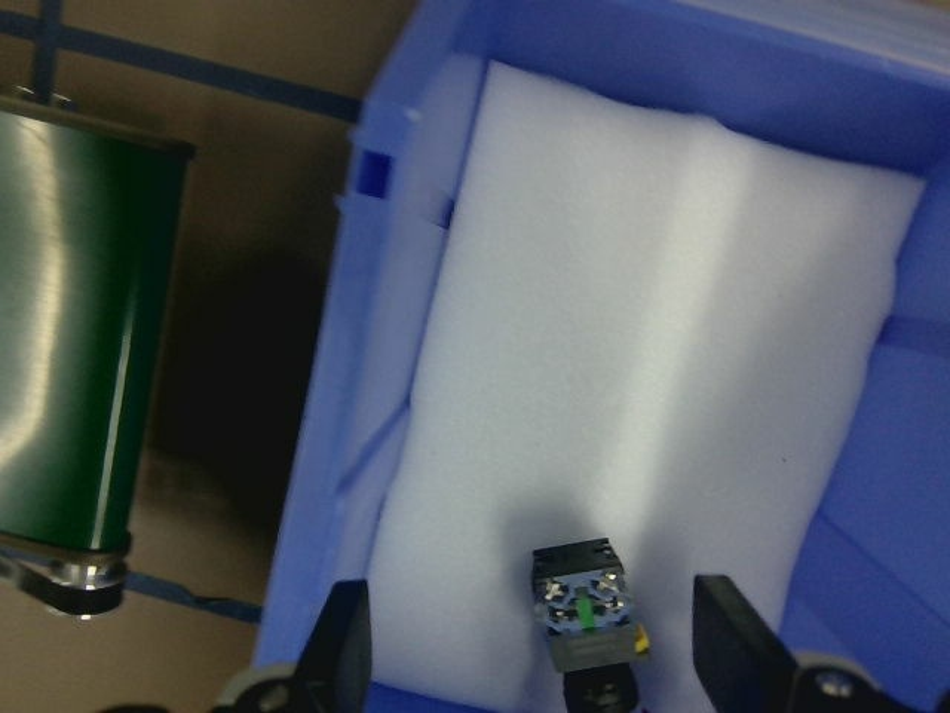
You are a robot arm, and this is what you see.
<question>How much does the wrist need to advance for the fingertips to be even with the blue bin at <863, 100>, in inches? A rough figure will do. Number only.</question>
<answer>4</answer>
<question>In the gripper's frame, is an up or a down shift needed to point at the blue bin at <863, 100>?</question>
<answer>up</answer>
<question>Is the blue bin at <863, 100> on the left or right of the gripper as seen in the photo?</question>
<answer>right</answer>
